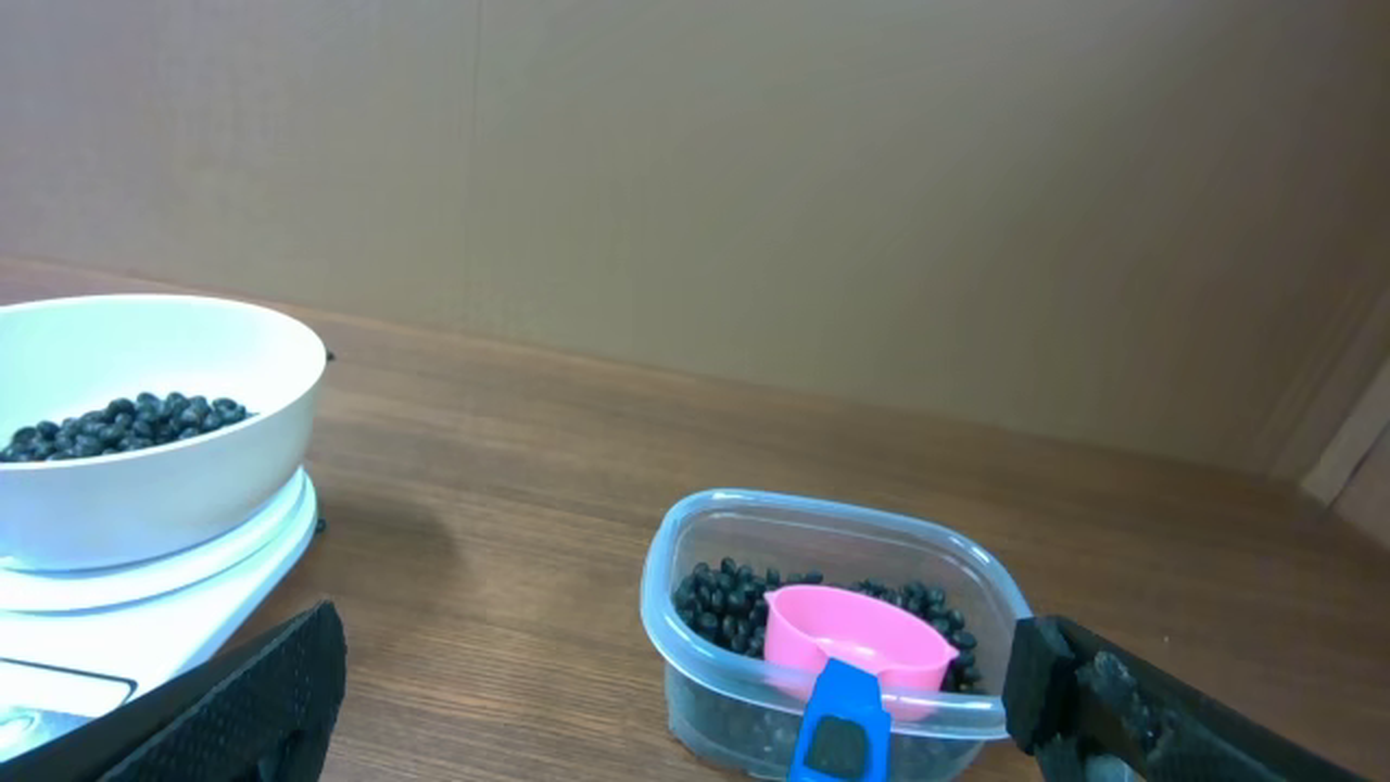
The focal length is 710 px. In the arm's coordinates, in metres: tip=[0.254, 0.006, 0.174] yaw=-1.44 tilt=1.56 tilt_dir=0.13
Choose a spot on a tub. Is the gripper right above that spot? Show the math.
Tub: pixel (739, 713)
Spot straight below the gripper: below the image
Error right in the image ≈ 0.041 m
Error up in the image ≈ 0.110 m
Image right, in the arm's axes = (cos(yaw), sin(yaw)) = (cos(-1.44), sin(-1.44)) = (0.130, -0.991)
Image up, in the arm's axes = (-sin(yaw), cos(yaw)) = (0.991, 0.130)
Move = error right * image right + error up * image up = 0.041 * (0.130, -0.991) + 0.110 * (0.991, 0.130) = (0.114, -0.026) m
Goal = tip + move = (0.254, 0.006) + (0.114, -0.026) = (0.368, -0.020) m
Distance to move = sqrt(0.114^2 + (-0.026)^2) = 0.117 m
Lined up (within 0.02 m)? 0.117 >= 0.02, so no
